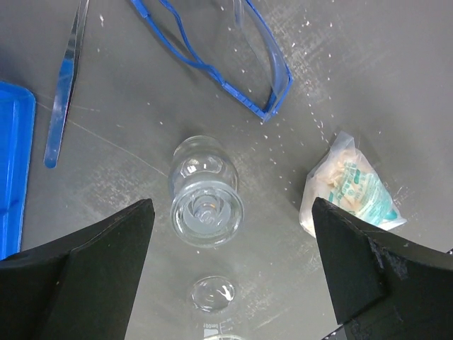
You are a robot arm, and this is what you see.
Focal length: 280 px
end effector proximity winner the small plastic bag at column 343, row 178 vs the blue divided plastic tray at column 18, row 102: the small plastic bag
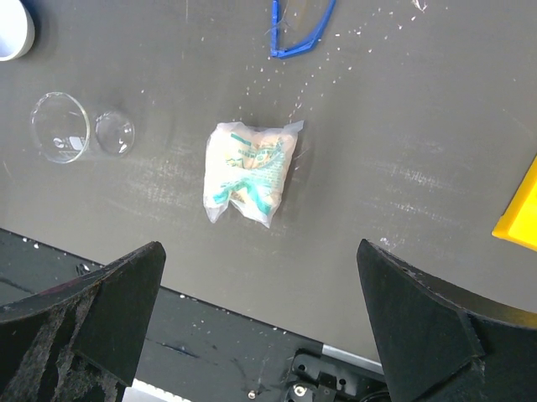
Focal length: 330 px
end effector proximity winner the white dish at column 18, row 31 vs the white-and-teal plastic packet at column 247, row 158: the white-and-teal plastic packet
